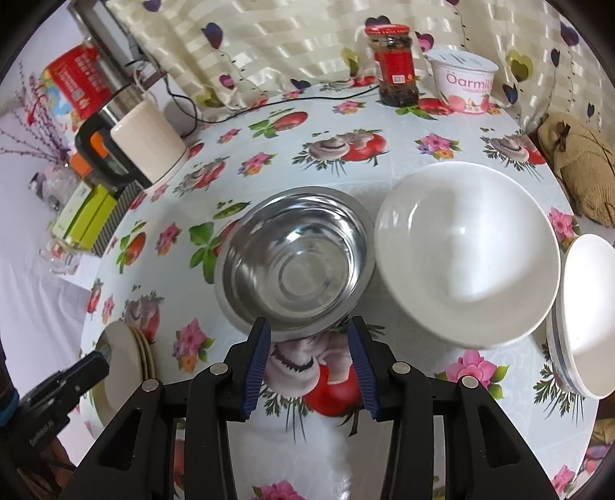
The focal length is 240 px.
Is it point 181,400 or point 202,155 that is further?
point 202,155

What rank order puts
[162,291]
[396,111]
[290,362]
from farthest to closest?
[396,111] > [162,291] > [290,362]

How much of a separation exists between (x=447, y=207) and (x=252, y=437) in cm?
22.1

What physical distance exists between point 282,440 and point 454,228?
194 millimetres

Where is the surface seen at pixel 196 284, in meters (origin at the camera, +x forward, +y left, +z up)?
(0.241, 0.123, -0.025)

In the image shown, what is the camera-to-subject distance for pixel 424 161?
220mm

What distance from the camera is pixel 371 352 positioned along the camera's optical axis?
0.297ft

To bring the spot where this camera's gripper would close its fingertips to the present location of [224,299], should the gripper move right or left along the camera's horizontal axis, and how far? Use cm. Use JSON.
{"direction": "left", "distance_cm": 6.4}

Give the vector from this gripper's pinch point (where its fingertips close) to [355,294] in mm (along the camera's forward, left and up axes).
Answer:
(9, -28, 17)

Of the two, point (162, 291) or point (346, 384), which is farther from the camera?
point (162, 291)

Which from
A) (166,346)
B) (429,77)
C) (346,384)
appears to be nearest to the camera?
(346,384)

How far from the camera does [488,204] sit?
0.117 meters

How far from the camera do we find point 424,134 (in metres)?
0.241

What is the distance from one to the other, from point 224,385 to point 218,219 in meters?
0.246

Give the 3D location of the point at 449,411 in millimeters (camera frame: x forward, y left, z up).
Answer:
(61, -51, -54)

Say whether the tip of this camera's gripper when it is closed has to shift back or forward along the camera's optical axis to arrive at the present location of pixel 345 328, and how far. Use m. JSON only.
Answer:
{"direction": "forward", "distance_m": 0.040}

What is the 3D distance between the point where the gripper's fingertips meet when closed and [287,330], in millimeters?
21

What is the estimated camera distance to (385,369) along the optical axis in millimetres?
79

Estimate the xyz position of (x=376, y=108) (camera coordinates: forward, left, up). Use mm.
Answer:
(301, -108, 238)

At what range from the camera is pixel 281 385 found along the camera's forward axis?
163 millimetres

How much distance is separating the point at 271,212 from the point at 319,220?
0.139 feet

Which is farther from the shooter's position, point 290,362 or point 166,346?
point 166,346

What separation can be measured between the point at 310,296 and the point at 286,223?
66 millimetres

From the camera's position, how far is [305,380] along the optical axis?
0.522ft

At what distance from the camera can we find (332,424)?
0.137m

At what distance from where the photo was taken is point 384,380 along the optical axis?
0.074 meters

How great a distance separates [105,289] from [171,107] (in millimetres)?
493
